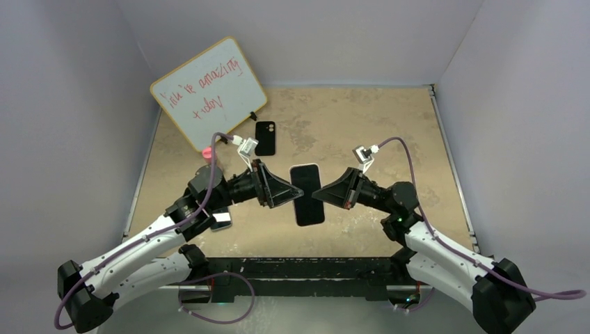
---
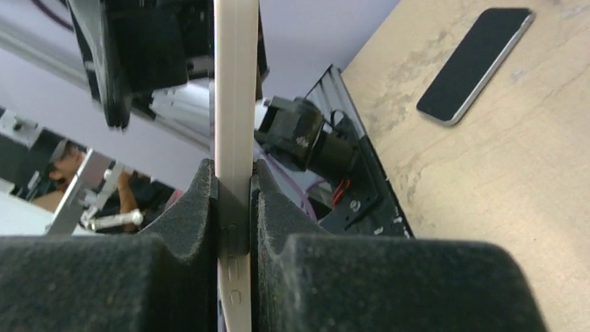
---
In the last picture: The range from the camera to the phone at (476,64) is 42.2 centimetres.
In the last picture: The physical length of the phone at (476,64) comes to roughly 14.6 centimetres.
